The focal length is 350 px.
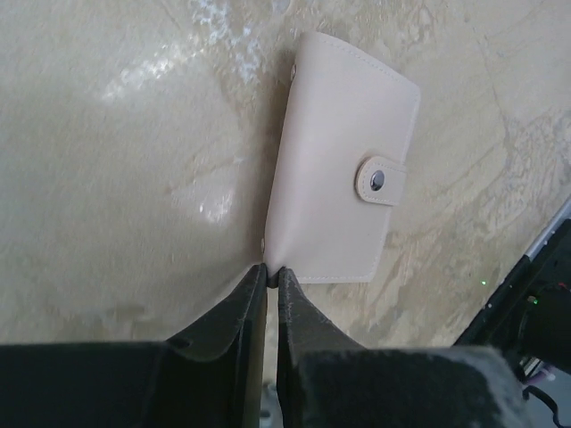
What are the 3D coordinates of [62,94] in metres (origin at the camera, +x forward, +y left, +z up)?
(0.116, 0.077, 0.041)

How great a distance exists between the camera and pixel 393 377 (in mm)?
31

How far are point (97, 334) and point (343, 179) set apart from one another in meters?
0.12

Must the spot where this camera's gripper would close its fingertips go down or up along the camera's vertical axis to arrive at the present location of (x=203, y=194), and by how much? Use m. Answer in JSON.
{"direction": "up", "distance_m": 0.034}

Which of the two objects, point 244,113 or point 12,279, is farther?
point 244,113

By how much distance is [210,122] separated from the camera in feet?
0.47

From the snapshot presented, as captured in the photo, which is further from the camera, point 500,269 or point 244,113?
point 500,269

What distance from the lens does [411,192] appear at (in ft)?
0.70

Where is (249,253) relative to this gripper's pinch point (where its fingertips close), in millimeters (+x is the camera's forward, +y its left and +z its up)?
(17, 12, 7)

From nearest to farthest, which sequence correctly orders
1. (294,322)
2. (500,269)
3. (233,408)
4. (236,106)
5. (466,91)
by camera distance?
1. (233,408)
2. (294,322)
3. (236,106)
4. (466,91)
5. (500,269)

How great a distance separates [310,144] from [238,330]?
0.283ft

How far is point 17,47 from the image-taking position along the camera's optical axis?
10.8 cm

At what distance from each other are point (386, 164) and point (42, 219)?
0.468 feet

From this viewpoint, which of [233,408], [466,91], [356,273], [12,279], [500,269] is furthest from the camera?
[500,269]

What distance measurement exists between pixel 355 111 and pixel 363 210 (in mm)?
47

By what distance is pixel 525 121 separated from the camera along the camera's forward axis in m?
0.27

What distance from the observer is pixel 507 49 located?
234mm

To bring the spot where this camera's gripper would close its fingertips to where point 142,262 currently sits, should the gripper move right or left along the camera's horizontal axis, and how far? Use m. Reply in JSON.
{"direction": "left", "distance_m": 0.052}

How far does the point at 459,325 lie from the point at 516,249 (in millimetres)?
87

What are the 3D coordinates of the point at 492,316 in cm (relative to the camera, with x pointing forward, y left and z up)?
(29.3, -17.1, -8.4)

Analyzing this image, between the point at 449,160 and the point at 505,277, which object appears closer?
the point at 449,160

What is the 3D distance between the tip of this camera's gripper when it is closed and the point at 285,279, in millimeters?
26

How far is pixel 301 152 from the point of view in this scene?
0.14 m

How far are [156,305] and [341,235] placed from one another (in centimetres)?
8.8

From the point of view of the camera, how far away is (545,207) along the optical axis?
12.20 inches

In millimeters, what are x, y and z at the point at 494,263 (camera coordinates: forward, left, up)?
(285, -168, -38)

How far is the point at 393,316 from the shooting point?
23.1 centimetres
